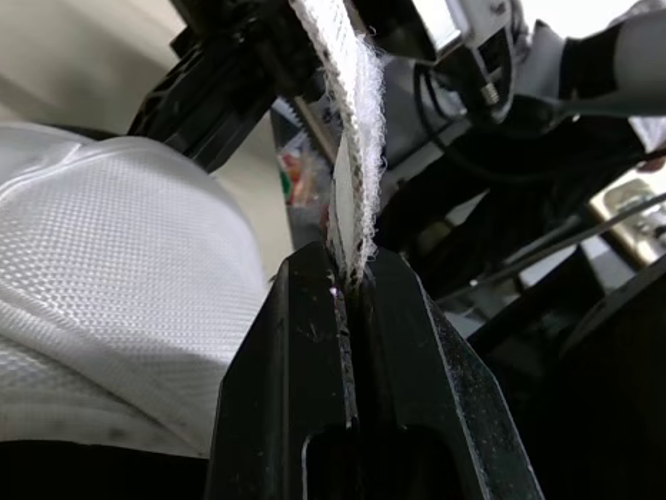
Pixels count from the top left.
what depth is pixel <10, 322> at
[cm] 8.0 centimetres
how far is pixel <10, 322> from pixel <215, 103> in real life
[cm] 11.4 centimetres
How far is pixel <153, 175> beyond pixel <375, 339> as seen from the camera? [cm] 5.9 centimetres
